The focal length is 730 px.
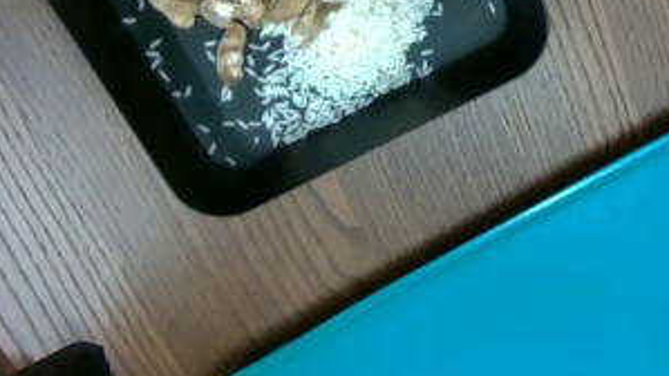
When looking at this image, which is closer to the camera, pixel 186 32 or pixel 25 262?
pixel 186 32

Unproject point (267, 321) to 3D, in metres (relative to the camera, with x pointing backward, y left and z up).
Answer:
(-0.409, 0.034, -0.071)

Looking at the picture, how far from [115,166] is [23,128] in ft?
0.143

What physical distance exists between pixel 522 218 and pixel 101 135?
214 mm

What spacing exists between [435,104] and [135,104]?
138 millimetres

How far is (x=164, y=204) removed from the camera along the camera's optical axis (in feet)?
1.262

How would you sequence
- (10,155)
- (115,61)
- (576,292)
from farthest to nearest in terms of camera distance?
(576,292) > (10,155) > (115,61)

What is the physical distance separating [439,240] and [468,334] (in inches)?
2.39

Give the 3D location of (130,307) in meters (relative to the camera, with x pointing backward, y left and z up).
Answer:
(-0.405, 0.102, -0.061)

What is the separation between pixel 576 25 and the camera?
13.80 inches

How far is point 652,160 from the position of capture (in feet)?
1.228

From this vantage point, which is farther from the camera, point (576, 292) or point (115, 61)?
point (576, 292)

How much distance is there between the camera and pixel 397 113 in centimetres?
35.8

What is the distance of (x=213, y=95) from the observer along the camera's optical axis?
363 millimetres

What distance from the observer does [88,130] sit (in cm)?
37.1

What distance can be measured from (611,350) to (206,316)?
0.231 m

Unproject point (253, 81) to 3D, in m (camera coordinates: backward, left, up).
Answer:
(-0.359, 0.037, 0.052)

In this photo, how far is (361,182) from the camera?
381 millimetres

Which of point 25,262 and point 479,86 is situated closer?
point 479,86

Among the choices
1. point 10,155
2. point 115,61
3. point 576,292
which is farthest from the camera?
point 576,292

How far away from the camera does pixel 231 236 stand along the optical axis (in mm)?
391

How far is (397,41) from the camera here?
351 mm

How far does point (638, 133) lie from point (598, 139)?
2.3 cm
